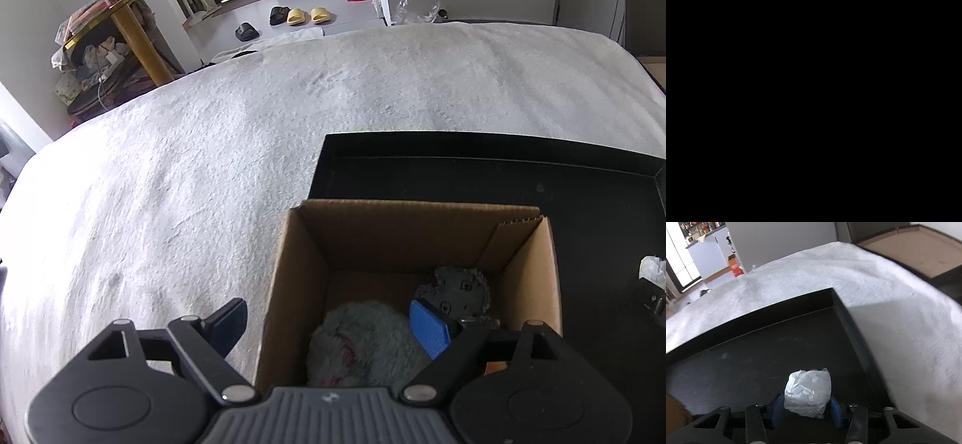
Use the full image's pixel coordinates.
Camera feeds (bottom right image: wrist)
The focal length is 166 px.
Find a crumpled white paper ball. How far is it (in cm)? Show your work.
Location: (808, 391)
Edges: (784, 390), (831, 393)
Apparent span = √((831 - 784)² + (393 - 390)²) = 47 px
True span ≈ 3.5 cm
Depth = focal length · true span / apparent span = 166 · 3.5 / 47 = 12.4 cm
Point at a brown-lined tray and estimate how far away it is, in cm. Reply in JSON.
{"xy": [920, 248], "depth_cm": 34.8}
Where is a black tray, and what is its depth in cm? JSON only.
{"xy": [749, 353], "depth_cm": 21.5}
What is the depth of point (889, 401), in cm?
11.6
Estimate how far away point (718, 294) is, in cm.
42.6
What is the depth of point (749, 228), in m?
0.947
